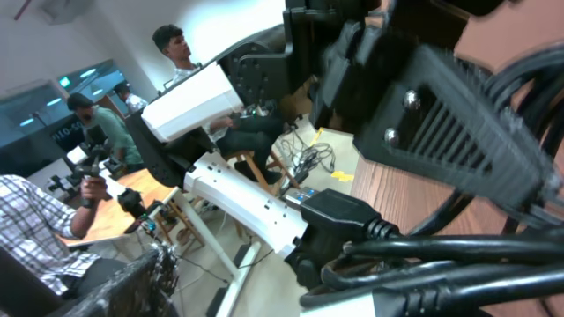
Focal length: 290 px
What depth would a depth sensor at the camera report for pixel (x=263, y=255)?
Approximately 6.8 ft

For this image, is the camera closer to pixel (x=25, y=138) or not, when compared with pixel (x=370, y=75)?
No

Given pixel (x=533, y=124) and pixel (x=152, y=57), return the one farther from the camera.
Pixel (x=152, y=57)

